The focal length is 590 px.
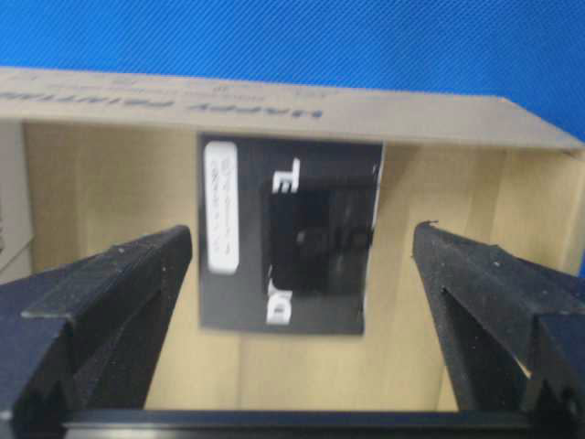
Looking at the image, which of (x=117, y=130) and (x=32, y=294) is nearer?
(x=32, y=294)

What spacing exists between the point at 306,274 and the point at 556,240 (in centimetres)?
6.4

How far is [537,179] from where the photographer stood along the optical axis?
0.160 metres

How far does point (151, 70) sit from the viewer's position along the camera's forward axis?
195mm

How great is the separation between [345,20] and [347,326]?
9.6 cm

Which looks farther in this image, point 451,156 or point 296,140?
point 451,156

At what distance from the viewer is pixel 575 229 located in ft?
0.460

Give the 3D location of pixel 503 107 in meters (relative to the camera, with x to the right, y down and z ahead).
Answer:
(0.065, -0.036, 0.180)

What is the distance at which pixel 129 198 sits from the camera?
21.2 cm

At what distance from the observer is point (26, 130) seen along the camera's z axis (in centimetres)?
20.3

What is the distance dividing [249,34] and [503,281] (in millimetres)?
120

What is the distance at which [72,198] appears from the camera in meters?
0.212

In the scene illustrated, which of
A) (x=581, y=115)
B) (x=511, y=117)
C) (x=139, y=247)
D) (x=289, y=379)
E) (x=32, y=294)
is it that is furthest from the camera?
(x=289, y=379)

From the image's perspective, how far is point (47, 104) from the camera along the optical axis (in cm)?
14.5

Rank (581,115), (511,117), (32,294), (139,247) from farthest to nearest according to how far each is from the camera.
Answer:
(581,115), (511,117), (139,247), (32,294)

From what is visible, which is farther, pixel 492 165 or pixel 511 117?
pixel 492 165

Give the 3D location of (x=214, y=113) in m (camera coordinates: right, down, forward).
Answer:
(-0.018, -0.028, 0.145)

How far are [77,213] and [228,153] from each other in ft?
0.296

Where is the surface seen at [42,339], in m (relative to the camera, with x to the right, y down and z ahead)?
(-0.035, 0.016, 0.084)

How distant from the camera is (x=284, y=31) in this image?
7.48 inches

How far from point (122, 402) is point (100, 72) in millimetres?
118

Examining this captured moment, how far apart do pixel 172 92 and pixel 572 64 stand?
5.05 inches

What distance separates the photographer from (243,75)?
19.6cm
